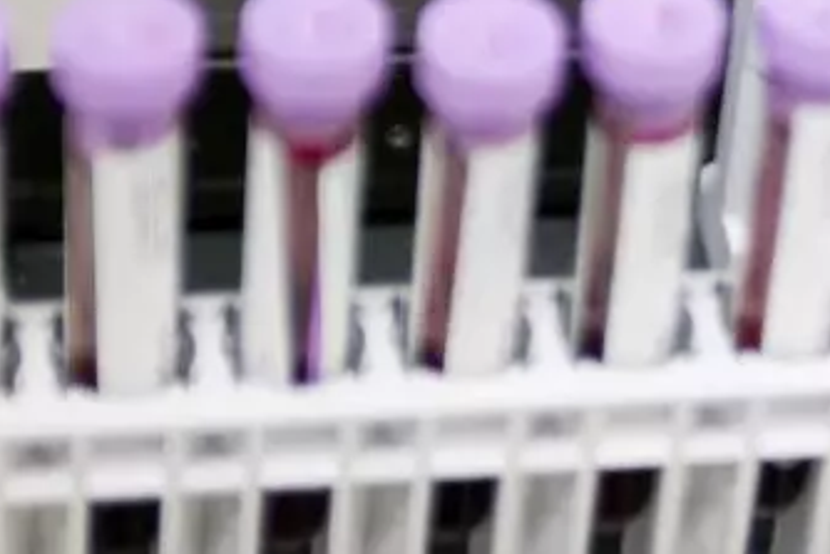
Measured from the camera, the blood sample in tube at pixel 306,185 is 54.0 centimetres away.
